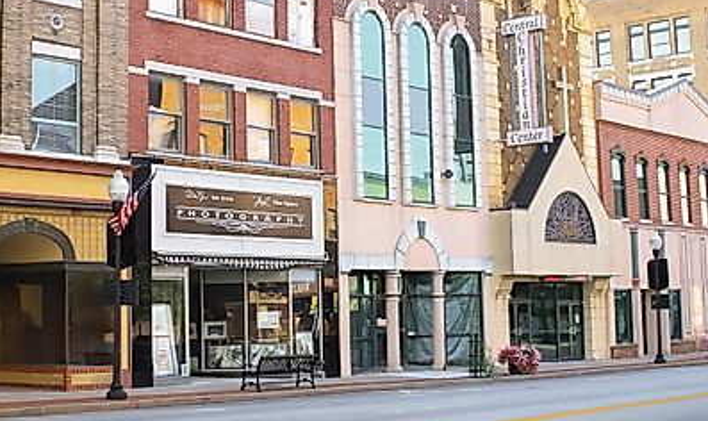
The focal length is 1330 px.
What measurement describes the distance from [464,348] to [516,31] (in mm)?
10147

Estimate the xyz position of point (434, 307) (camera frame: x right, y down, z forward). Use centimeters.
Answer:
(237, 287, 3960)

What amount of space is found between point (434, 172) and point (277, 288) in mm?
7546

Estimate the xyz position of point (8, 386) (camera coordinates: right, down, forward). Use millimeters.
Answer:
(-7463, 3789, 28520)

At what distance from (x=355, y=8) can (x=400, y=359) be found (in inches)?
394

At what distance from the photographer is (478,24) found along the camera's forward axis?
41.9m

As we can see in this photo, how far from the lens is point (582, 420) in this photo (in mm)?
19274

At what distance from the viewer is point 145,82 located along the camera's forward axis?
30.9 meters

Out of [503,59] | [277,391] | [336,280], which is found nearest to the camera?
[277,391]

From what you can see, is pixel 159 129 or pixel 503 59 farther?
pixel 503 59

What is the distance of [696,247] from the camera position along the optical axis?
5367 cm

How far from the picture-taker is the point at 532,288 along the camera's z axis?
4391 cm

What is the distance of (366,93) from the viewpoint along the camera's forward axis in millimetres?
37683

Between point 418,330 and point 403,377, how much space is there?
5.68m

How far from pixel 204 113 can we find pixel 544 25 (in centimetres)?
1395

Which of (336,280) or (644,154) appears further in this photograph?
(644,154)

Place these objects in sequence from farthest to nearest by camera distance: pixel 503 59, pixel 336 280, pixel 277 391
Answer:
pixel 503 59, pixel 336 280, pixel 277 391

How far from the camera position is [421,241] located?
3876cm

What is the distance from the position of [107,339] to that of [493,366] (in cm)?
1210

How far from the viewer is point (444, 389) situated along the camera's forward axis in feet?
99.4

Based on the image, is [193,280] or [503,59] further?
[503,59]

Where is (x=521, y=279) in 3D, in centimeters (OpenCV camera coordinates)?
(537, 219, 4300)

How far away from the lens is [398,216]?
38.1 meters
